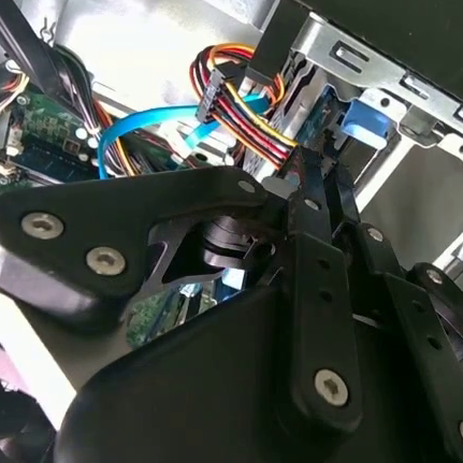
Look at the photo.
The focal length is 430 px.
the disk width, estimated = 1.2 cm.
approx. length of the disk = 1.7 cm.
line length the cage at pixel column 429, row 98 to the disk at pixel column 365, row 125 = 2.4 cm.
